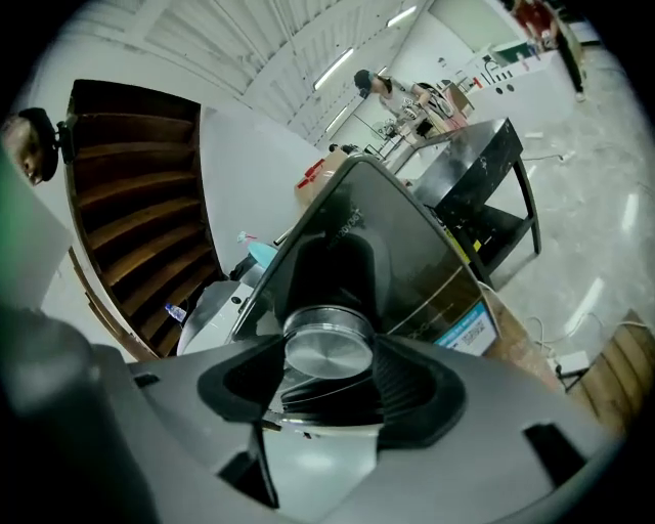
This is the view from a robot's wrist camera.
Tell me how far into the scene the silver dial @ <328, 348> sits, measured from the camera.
0.09 meters

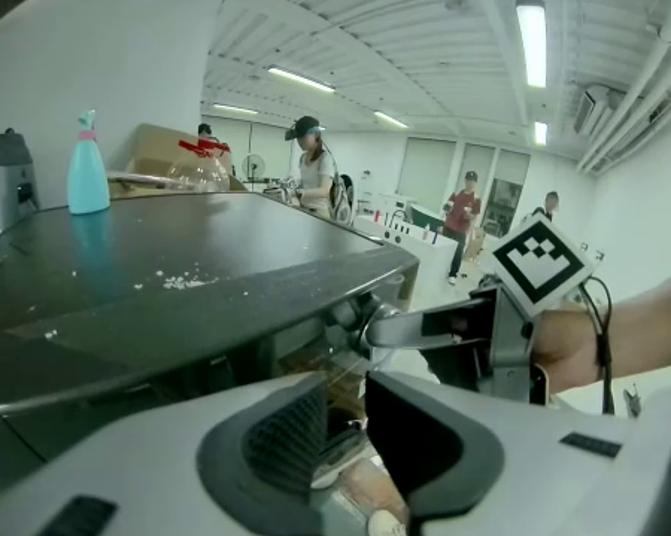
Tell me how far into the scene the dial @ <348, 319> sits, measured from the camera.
0.19 meters

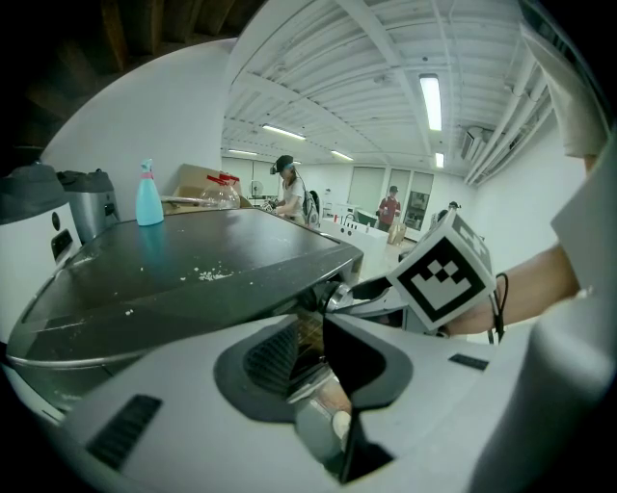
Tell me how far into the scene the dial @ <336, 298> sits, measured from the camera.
0.21 meters

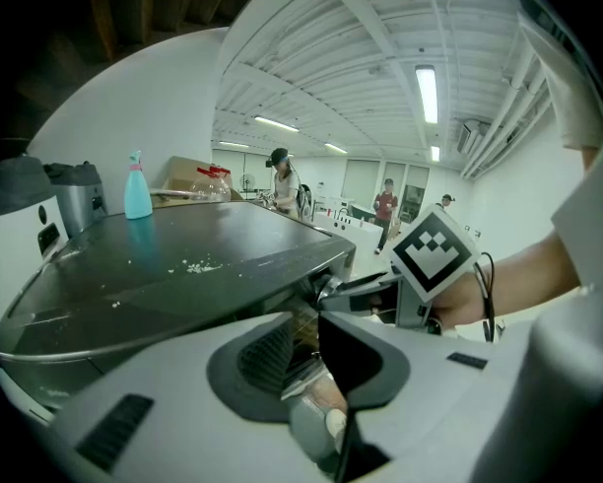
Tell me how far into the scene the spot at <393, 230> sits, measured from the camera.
4.23 meters

